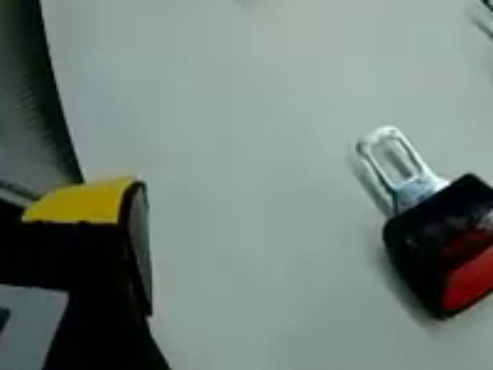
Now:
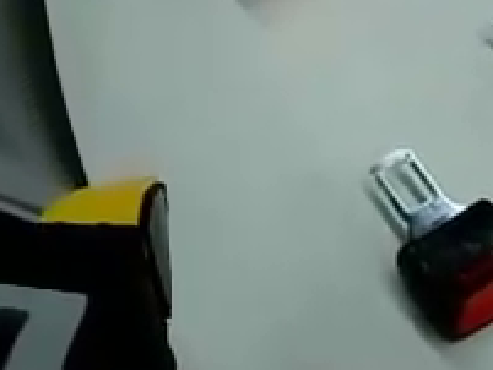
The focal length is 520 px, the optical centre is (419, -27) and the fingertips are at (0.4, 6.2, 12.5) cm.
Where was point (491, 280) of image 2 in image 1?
[478, 255]
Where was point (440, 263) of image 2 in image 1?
[426, 239]
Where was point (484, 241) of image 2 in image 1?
[469, 215]
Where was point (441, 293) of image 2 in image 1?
[428, 270]
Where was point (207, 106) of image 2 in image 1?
[195, 91]
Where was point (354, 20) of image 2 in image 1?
[341, 3]
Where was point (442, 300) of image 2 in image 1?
[429, 277]
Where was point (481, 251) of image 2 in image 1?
[467, 225]
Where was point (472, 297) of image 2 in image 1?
[458, 273]
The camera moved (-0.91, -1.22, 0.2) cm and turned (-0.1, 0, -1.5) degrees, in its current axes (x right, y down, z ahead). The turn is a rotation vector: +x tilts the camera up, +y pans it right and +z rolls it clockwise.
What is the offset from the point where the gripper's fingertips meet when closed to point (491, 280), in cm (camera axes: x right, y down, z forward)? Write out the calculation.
Same point in image 1: (478, 255)
Lens distortion: too large to triangulate
Depth by eye ≈ 17.8 cm
Right of the camera ≈ 2.8 cm
Down from the camera ≈ 12.2 cm
From the fingertips = (right, down, depth) − fingertips = (2.8, 12.2, 17.8) − (0.4, 6.2, 12.5) = (2.4, 6.0, 5.3) cm
Between the fingers? no
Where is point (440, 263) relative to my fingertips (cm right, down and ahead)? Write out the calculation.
Same point in image 1: (426, 239)
Lens distortion: too large to triangulate
Depth by eye ≈ 18.3 cm
Right of the camera ≈ 0.8 cm
Down from the camera ≈ 11.5 cm
From the fingertips = (right, down, depth) − fingertips = (0.8, 11.5, 18.3) − (0.4, 6.2, 12.5) = (0.4, 5.3, 5.8) cm
Between the fingers? no
